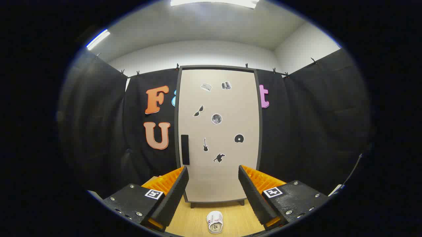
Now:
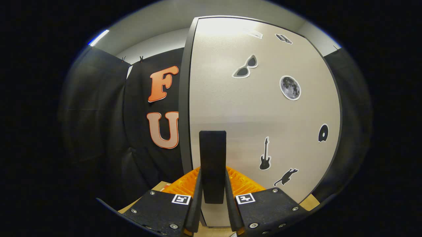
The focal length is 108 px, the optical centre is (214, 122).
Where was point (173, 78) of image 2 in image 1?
[164, 96]
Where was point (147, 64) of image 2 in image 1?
[143, 79]
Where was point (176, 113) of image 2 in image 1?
[167, 123]
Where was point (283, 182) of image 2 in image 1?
[219, 160]
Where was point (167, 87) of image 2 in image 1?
[160, 103]
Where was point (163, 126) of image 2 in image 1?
[156, 133]
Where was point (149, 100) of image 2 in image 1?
[146, 112]
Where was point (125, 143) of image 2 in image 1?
[125, 145]
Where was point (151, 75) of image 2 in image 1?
[146, 91]
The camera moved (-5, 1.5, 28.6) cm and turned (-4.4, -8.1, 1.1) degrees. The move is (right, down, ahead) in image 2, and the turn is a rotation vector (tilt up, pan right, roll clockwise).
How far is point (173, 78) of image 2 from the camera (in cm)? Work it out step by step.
Match in image 1: (164, 96)
Lens distortion: too large to triangulate
Depth by eye: about 68.8 cm
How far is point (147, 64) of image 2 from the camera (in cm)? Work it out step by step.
Match in image 1: (143, 79)
Lens distortion: too large to triangulate
Depth by eye: about 73.4 cm
